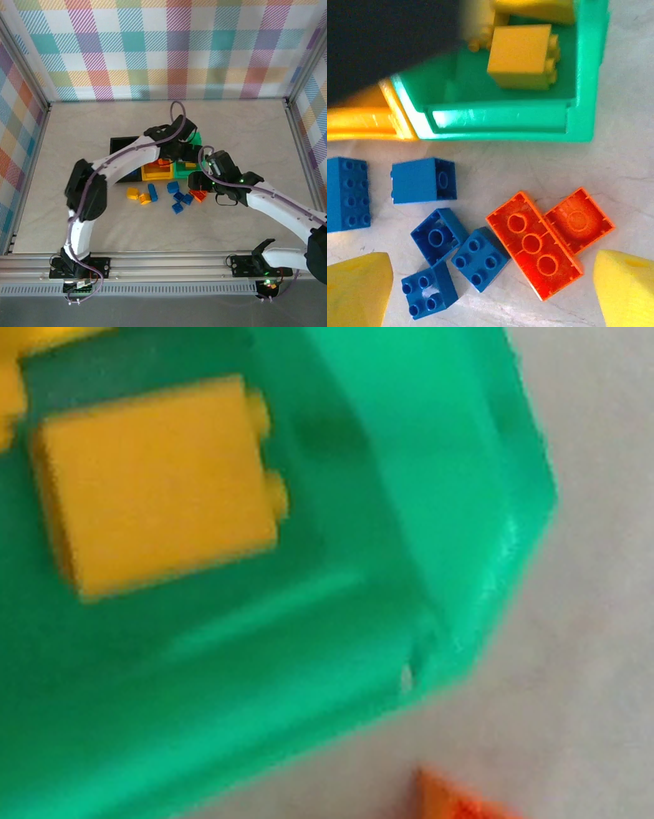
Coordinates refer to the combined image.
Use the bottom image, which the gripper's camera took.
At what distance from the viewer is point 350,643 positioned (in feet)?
0.608

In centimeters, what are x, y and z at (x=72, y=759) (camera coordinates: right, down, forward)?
(-4.4, 3.2, 17.1)

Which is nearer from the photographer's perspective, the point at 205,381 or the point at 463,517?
the point at 463,517

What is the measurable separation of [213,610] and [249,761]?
3.8 cm

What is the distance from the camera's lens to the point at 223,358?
21.3 cm

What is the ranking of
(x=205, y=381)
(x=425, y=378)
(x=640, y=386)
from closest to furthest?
(x=425, y=378)
(x=205, y=381)
(x=640, y=386)

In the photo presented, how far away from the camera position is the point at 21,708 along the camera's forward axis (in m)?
0.198

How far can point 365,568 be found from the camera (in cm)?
21.3

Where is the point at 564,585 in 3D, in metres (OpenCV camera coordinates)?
(0.058, 0.002, 0.254)

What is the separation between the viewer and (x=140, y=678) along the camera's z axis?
0.646 ft

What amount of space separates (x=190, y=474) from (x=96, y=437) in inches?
0.73

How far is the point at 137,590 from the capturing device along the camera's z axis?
0.210 meters

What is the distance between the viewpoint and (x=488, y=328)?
15.1 cm

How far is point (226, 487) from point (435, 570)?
0.135 ft

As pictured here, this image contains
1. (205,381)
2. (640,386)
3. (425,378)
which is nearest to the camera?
(425,378)

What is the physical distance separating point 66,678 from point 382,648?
67mm

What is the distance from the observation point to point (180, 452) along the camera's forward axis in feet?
0.586

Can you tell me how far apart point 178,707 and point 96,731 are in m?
0.015

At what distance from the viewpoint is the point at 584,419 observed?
0.251 metres

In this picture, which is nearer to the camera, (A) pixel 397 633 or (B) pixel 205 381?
(A) pixel 397 633

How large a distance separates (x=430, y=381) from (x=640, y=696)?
139 millimetres

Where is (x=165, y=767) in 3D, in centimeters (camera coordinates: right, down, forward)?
(-2.9, 3.4, 18.0)

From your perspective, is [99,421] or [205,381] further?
[205,381]
